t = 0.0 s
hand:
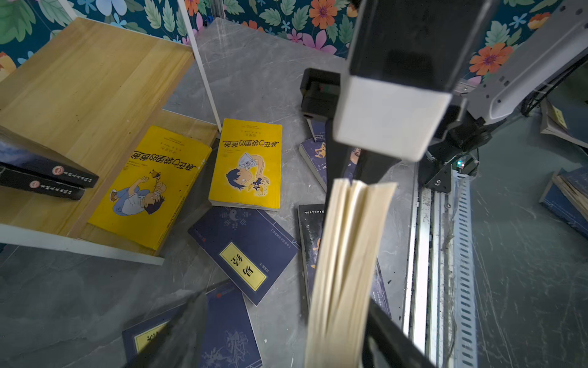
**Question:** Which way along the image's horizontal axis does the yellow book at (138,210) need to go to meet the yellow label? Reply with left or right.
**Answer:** right

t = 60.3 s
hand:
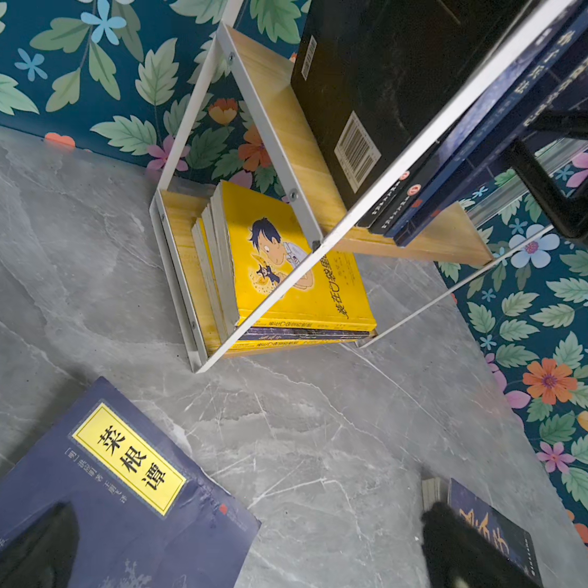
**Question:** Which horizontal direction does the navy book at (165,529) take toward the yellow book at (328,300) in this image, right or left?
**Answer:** right

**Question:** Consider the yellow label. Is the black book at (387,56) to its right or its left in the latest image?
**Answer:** right

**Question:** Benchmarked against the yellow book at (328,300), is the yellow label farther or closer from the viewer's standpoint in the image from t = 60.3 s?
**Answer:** closer

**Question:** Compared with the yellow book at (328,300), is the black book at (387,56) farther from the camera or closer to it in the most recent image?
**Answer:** closer

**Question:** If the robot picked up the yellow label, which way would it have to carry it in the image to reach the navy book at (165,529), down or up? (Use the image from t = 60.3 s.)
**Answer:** down

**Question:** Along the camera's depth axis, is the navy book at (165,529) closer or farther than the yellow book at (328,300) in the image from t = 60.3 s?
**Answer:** closer

